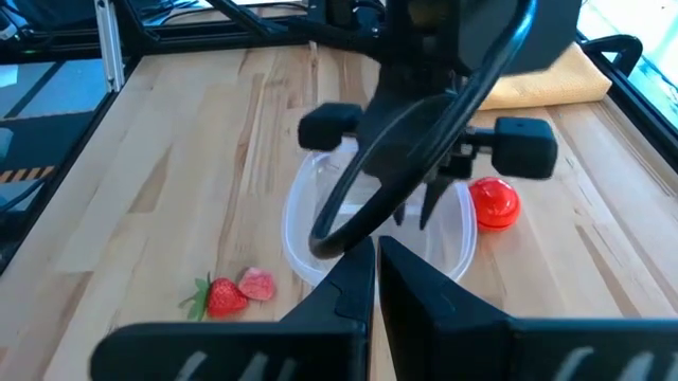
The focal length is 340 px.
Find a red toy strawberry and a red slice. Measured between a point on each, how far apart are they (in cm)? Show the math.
Red toy strawberry: at (219, 301), depth ≈ 29.6 cm
Red slice: at (257, 286), depth ≈ 31.1 cm
Offset in the image plane ≈ 3.1 cm
Depth offset = 31.1 - 29.6 = 1.5 cm
Distance = √(offset in the image plane² + depth offset²) = √(3.1² + 1.5²) = 3.4 cm
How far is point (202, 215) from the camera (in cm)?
38.0
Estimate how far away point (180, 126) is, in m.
0.481
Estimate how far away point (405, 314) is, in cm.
7.2
